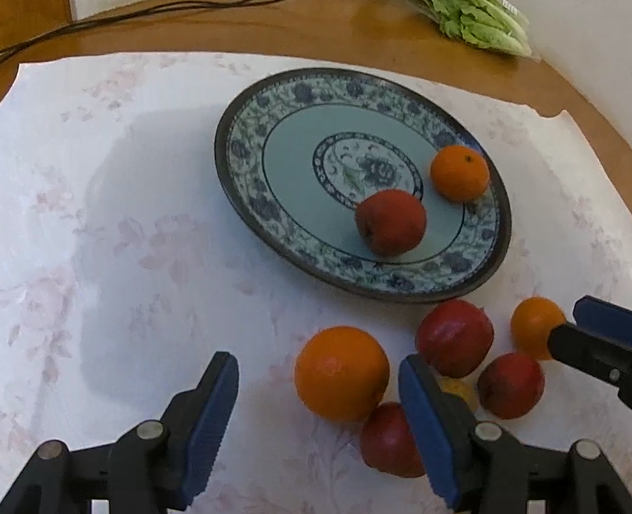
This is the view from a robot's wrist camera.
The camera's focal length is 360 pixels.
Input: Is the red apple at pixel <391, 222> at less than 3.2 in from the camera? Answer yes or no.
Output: No.
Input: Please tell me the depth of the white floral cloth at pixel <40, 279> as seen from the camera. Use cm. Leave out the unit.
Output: 13.1
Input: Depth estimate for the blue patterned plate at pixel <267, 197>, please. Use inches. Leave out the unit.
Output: 6.8
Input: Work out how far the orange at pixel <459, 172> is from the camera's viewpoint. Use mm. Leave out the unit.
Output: 185
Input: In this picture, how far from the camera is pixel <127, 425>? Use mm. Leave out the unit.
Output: 112
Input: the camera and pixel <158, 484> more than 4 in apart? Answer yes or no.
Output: No.
